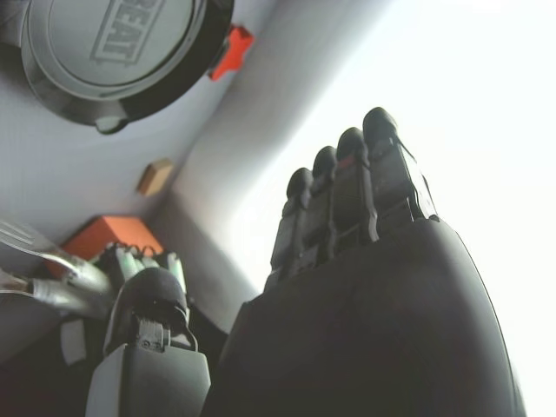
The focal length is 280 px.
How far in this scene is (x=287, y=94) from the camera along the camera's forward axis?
35.8 centimetres

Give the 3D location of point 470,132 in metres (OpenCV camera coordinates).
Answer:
(0.193, -0.100, 0.318)

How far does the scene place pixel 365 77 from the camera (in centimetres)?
32.5

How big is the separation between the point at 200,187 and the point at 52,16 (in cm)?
31.4

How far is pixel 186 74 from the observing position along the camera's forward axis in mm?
266

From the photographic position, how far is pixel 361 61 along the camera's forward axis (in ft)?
1.05

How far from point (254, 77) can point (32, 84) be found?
0.25 meters

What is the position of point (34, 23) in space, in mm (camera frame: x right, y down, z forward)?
(-144, -108, 150)

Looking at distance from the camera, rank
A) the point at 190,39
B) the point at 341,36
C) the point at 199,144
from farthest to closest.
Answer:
the point at 199,144 > the point at 341,36 > the point at 190,39

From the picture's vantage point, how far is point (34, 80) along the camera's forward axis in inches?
6.30

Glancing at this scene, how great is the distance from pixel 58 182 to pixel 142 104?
11.6 cm

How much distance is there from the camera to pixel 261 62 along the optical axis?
0.35 metres

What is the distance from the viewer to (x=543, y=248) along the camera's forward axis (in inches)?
13.48

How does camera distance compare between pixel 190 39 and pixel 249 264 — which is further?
pixel 249 264

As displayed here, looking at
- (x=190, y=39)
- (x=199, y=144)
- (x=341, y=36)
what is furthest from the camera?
(x=199, y=144)

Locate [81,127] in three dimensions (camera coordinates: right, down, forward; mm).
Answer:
(-185, -81, 242)

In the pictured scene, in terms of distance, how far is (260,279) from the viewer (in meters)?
0.51

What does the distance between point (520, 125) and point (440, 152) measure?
3.14 inches

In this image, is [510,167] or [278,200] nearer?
[510,167]

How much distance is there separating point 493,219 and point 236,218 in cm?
36.0

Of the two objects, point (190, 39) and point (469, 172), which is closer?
point (190, 39)

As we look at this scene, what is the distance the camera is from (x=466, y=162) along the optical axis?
33.3 cm

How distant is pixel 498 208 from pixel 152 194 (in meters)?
0.48
